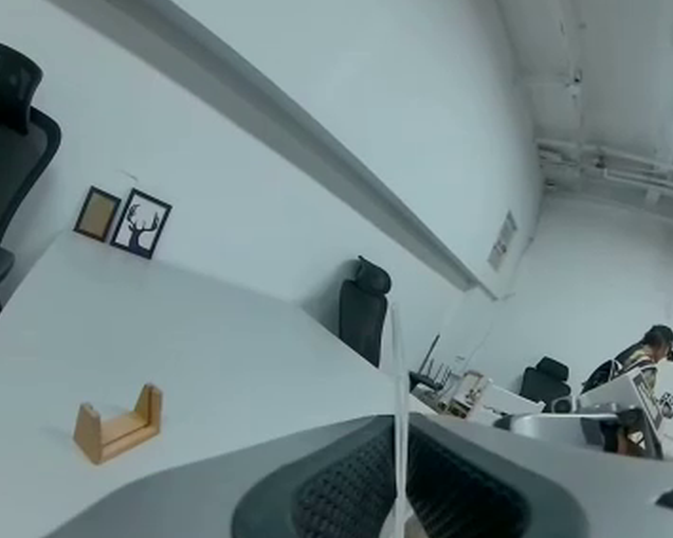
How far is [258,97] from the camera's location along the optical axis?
3.254 ft

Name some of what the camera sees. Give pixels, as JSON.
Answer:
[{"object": "holder", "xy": [118, 423]}, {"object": "card", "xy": [399, 440]}]

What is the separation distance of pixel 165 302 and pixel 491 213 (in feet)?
7.073

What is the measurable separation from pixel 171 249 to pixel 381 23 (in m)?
1.212

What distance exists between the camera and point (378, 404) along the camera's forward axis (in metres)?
0.675

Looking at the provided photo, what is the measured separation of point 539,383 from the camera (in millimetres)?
2063

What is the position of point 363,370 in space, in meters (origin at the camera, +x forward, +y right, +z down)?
(0.889, 0.079, 0.328)

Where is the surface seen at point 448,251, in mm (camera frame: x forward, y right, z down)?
(1827, 748, -129)

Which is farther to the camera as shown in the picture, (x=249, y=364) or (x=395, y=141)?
(x=395, y=141)

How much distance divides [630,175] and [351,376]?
3014 millimetres

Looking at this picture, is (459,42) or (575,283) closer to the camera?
(459,42)

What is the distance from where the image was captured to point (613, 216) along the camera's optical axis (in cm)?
211.1

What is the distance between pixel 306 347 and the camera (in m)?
0.866

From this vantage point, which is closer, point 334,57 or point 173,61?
point 173,61

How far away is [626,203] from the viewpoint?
2.041 meters

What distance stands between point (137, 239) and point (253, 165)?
19.03 inches

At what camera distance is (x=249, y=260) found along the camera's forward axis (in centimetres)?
119.3

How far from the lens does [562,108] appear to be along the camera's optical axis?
66.92 inches
